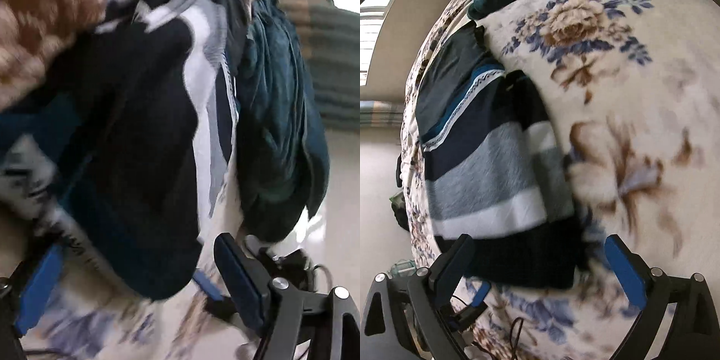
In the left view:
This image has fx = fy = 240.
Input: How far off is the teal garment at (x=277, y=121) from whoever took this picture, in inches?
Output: The teal garment at (x=277, y=121) sits about 21.7 in away.
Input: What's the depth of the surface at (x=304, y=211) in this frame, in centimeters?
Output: 116.2 cm, roughly.
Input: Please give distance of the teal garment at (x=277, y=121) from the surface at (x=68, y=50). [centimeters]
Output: Straight line: 55.5 cm.
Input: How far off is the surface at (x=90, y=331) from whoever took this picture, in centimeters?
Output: It's about 14.9 cm away.
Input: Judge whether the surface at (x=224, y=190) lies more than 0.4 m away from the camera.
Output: yep
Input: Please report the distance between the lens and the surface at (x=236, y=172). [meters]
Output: It's about 0.669 m away.
